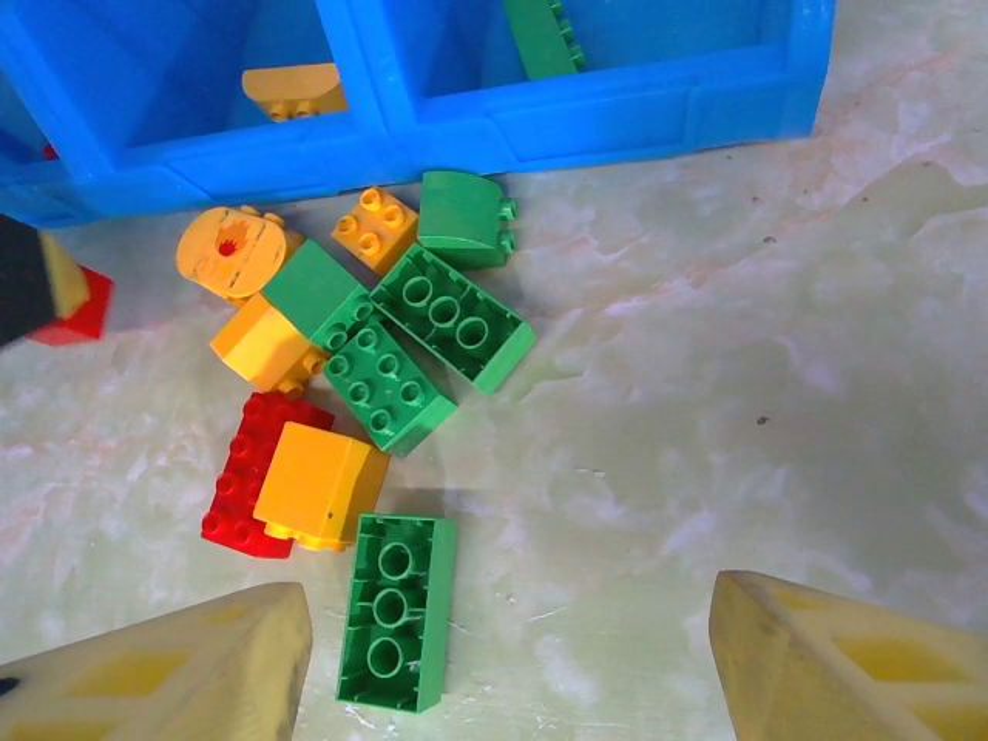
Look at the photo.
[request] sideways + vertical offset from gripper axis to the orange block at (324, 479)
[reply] Shift 66 mm left and 57 mm down.
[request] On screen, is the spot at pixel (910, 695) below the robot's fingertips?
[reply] Yes.
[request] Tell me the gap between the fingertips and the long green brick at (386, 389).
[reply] Something like 156 mm.
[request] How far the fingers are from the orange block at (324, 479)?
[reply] It's 144 mm.
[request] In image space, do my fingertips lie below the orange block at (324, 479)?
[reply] Yes.
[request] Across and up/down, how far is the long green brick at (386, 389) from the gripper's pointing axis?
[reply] Go 46 mm left and 35 mm down.
